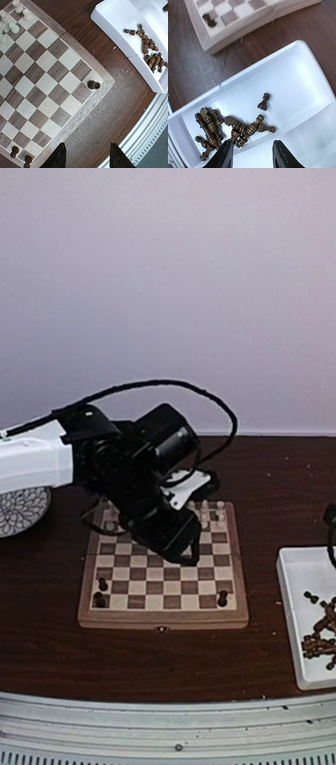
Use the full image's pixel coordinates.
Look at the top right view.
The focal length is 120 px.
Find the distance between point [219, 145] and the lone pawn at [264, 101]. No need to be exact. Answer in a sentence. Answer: From point [219, 145] to the lone pawn at [264, 101] it is 4 in.
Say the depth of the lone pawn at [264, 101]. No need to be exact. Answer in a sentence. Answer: Relative to the camera, the lone pawn at [264, 101] sits at a depth of 7 in.
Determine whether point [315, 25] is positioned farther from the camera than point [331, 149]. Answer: yes
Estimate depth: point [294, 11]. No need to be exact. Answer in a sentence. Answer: The range from the camera to point [294, 11] is 8 in.
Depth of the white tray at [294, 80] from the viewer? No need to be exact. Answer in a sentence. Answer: The white tray at [294, 80] sits 7 in from the camera.
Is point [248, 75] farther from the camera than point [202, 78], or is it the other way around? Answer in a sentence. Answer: Of point [248, 75] and point [202, 78], the one farther from the camera is point [202, 78].
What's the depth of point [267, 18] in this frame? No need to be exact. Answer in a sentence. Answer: From the viewpoint of this photo, point [267, 18] is 8 in away.
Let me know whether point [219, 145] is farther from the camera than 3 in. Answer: yes
